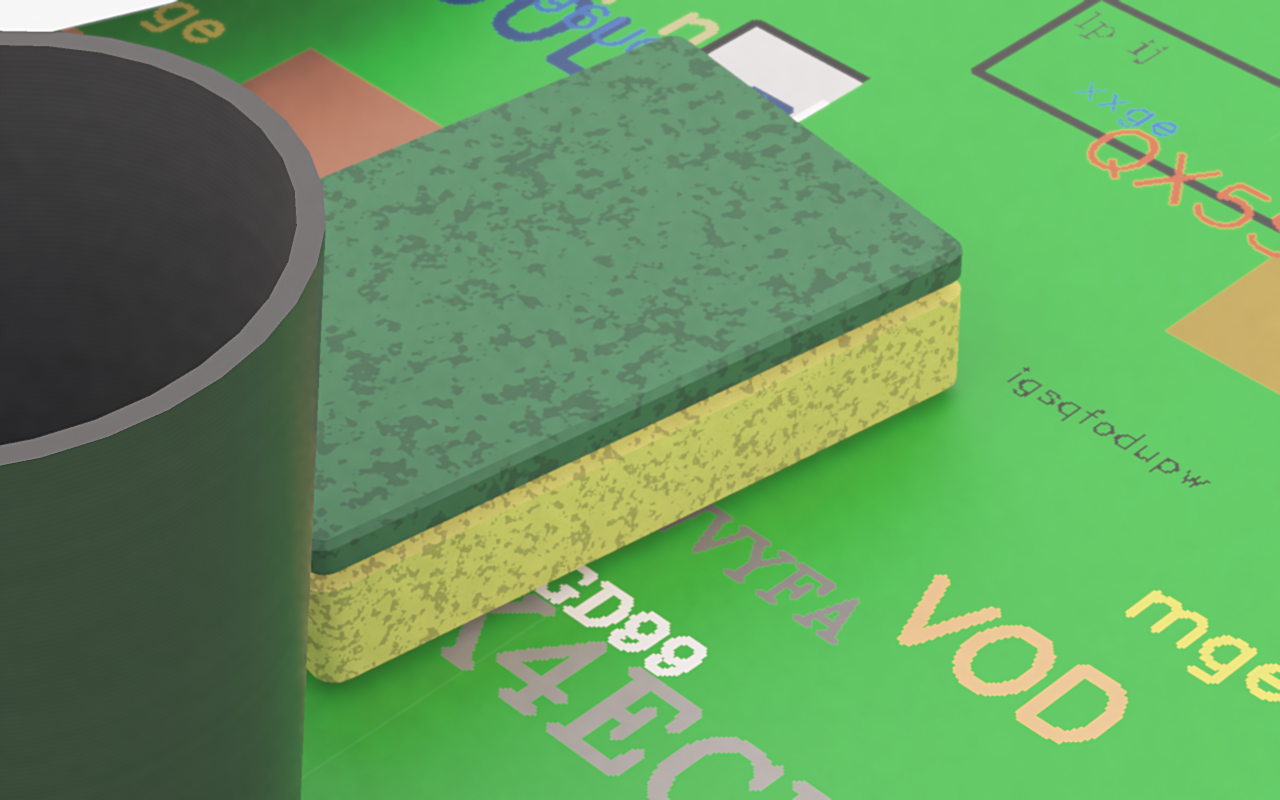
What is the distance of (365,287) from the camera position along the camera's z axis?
0.492m

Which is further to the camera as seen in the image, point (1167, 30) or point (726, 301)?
point (1167, 30)

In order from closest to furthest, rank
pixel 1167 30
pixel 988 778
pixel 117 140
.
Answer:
pixel 117 140
pixel 988 778
pixel 1167 30

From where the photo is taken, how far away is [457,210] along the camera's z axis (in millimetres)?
505

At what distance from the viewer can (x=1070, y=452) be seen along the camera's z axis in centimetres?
50.2

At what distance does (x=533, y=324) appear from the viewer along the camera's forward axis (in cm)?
48.4

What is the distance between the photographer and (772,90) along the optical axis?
574 millimetres

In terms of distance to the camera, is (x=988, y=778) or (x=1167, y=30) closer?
(x=988, y=778)

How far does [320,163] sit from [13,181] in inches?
6.20

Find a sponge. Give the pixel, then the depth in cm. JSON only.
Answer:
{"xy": [593, 336], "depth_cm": 48.2}

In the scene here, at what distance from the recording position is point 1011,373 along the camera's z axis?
516mm

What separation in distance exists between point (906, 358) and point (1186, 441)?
0.136 ft

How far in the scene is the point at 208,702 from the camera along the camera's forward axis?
0.378m

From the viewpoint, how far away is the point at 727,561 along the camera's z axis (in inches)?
19.09

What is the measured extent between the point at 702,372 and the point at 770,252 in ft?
0.091

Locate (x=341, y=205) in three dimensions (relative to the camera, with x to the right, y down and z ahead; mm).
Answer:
(-43, -28, 507)

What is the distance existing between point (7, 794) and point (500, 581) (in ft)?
0.371

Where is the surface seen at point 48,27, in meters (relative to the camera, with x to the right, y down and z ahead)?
(-0.092, -0.058, 0.553)
